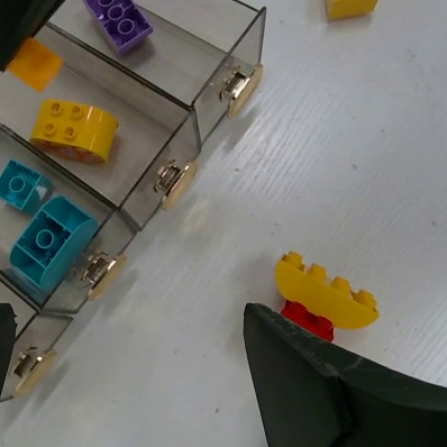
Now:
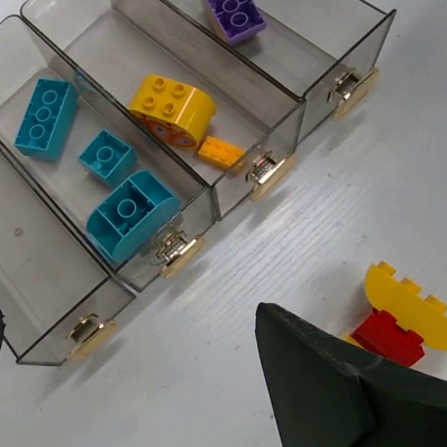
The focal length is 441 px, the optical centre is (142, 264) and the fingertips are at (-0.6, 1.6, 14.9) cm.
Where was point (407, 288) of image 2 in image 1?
[313, 276]
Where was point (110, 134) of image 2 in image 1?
[19, 163]
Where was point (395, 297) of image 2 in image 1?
[304, 286]
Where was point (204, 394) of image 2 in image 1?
[154, 401]
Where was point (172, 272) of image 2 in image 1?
[100, 293]
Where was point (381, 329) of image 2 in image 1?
[294, 320]
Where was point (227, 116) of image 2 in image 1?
[131, 124]
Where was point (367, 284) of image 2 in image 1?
[277, 278]
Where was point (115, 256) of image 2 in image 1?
[43, 286]
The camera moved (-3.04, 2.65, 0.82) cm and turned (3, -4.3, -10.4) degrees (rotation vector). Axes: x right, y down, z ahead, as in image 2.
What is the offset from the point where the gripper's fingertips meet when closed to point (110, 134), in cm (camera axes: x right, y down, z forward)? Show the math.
Match in image 1: (19, 163)
Lens distortion: small
Without the rotation = (19, 163) rotated by (-3, 4.3, 10.4) degrees = (73, 171)
Shift in x = 73 − 110 = -37 px
Pixels from centre = 73 − 142 = -69 px
Depth = (focal length × move right − pixels from centre × move ahead) ÷ shift = (441 × (-3.04) − (-69) × 0.82) ÷ (-37) = (-1340.64 − (-56.58)) ÷ (-37) = -1284.06 ÷ (-37) = 34.7 cm
Right of the camera = (x − centre x) × depth ÷ focal length = (110 − 142) × 34.7 ÷ 441 = -2.5 cm
Down from the camera = (y − centre y) × depth ÷ focal length = (134 − 264) × 34.7 ÷ 441 = -10.2 cm
Offset = (right, down, depth) − fingertips = (-2.5, -10.2, 34.7) − (-0.6, 1.6, 14.9) = (-1.9, -11.8, 19.8) cm
Would the fingertips close on that exact spot? no
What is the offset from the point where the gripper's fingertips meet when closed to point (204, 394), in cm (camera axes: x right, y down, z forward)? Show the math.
Match in image 1: (154, 401)
Lens distortion: small
Without the rotation = (154, 401) rotated by (-3, 4.3, 10.4) degrees = (160, 430)
Shift in x = 160 − 204 = -44 px
Pixels from centre = 160 − 142 = 18 px
Depth = (focal length × move right − pixels from centre × move ahead) ÷ shift = (441 × (-3.04) − 18 × 0.82) ÷ (-44) = (-1340.64 − 14.76) ÷ (-44) = -1355.4 ÷ (-44) = 30.8 cm
Right of the camera = (x − centre x) × depth ÷ focal length = (204 − 142) × 30.8 ÷ 441 = 4.3 cm
Down from the camera = (y − centre y) × depth ÷ focal length = (394 − 264) × 30.8 ÷ 441 = 9.1 cm
Offset = (right, down, depth) − fingertips = (4.3, 9.1, 30.8) − (-0.6, 1.6, 14.9) = (4.9, 7.5, 15.9) cm
Would the fingertips close on that exact spot? no
